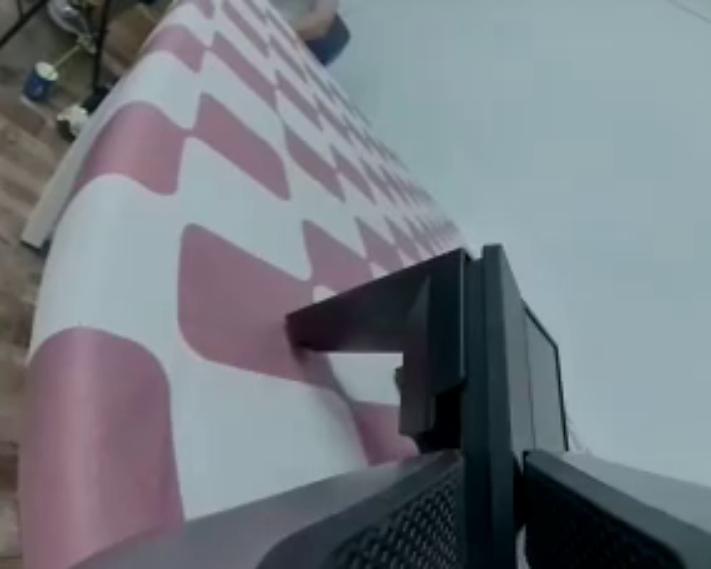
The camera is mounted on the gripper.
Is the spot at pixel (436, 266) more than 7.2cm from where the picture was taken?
yep
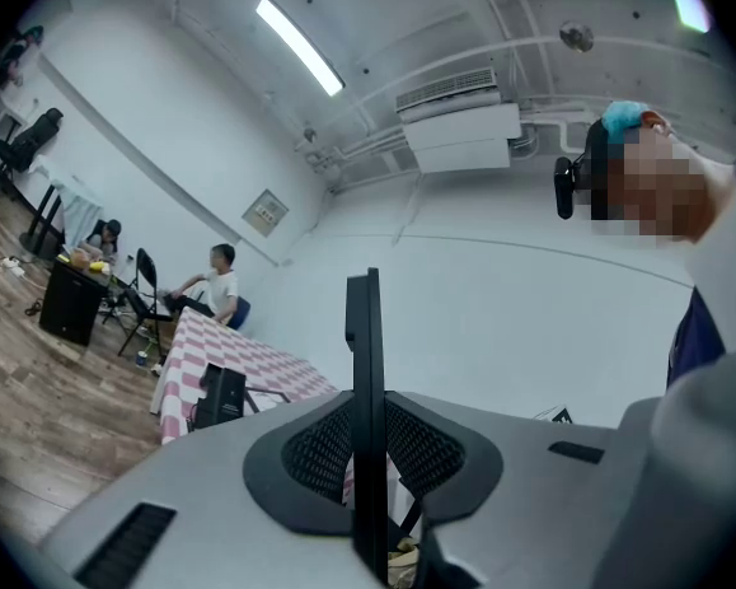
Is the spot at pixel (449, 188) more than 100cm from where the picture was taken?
yep
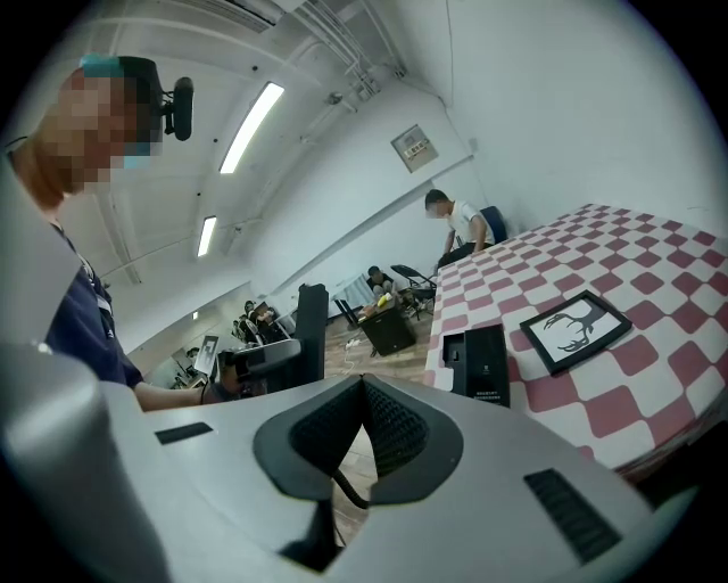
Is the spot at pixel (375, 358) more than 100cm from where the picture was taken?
yep
